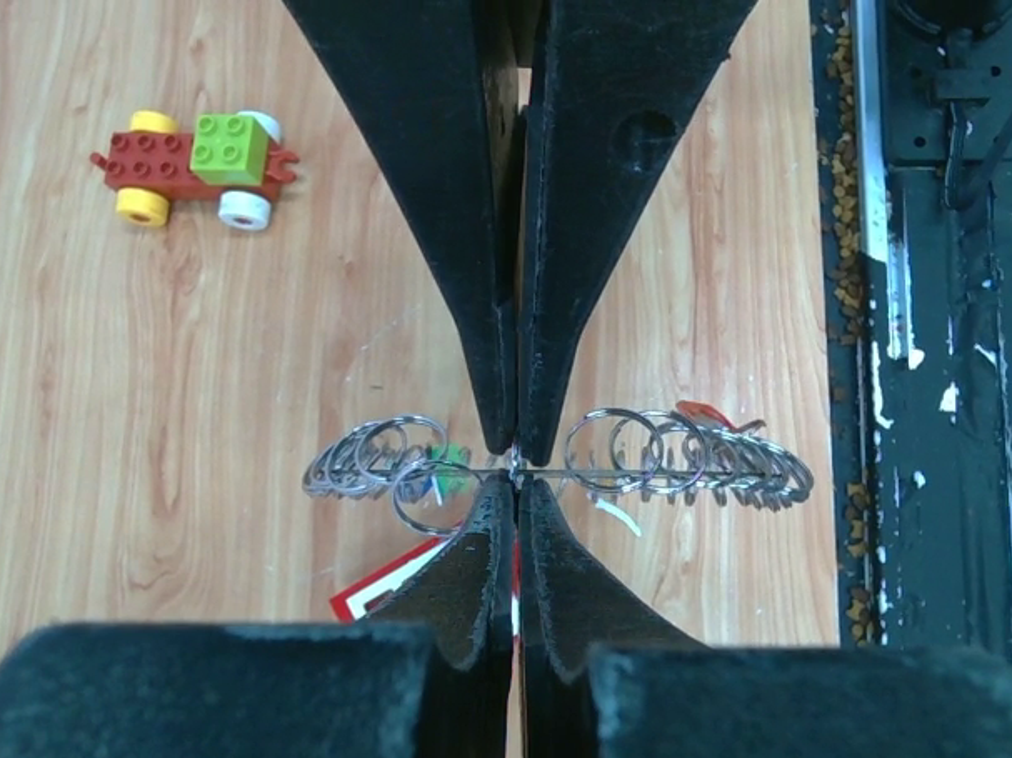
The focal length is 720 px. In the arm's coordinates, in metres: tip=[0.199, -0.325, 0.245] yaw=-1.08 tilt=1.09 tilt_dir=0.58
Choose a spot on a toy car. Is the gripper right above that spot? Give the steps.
Toy car: pixel (219, 162)
Going straight down, the gripper lands at: (584, 525)
Gap right in the picture ≈ -0.190 m
Gap up in the picture ≈ 0.185 m
Picture right, in the arm's axes = (cos(yaw), sin(yaw)) = (cos(-1.08), sin(-1.08)) = (0.471, -0.882)
Picture up, in the arm's axes = (-sin(yaw), cos(yaw)) = (0.882, 0.471)
Move = gap right · picture right + gap up · picture up = -0.190 · (0.471, -0.882) + 0.185 · (0.882, 0.471) = (0.074, 0.255) m
Target = tip + move = (0.199, -0.325) + (0.074, 0.255) = (0.273, -0.070) m
Length of the move = √(0.074² + 0.255²) = 0.266 m
Lined up (within 0.02 m)? 0.266 ≥ 0.02, so no
